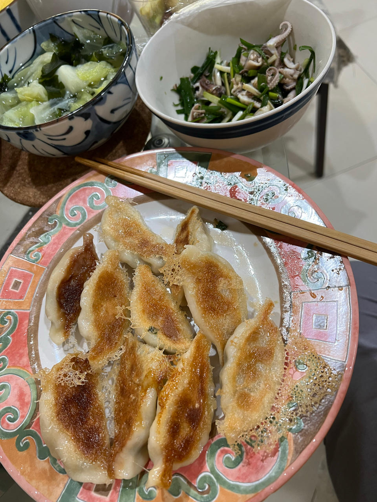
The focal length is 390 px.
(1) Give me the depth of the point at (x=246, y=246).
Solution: 278 mm
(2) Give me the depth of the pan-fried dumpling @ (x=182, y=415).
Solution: 227 mm
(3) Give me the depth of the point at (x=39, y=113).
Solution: 307 mm
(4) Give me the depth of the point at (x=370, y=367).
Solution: 284 mm
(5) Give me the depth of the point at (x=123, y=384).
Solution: 247 mm
